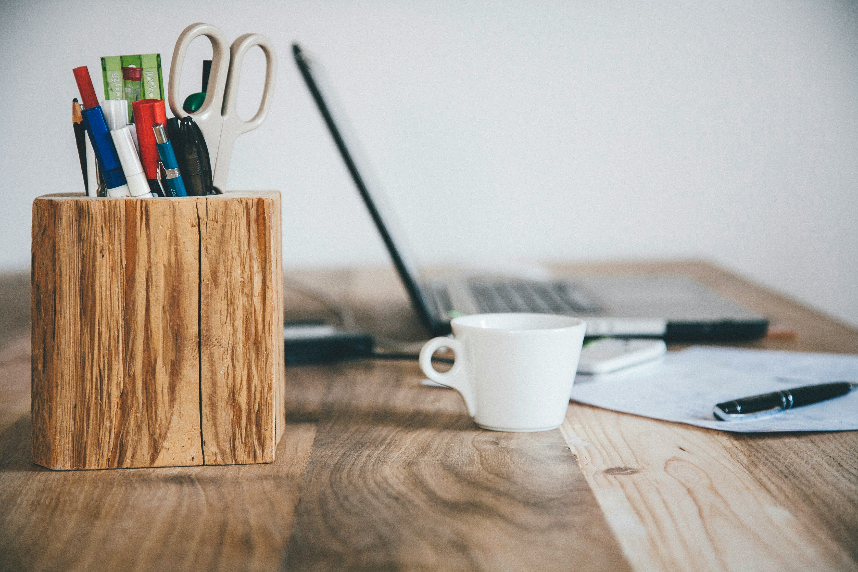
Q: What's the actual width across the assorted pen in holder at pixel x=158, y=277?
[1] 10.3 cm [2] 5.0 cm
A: 1
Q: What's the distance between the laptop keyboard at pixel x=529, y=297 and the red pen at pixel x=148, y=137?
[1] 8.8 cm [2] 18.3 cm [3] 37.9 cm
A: 3
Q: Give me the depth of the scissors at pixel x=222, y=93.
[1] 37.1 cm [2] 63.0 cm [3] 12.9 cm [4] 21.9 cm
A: 1
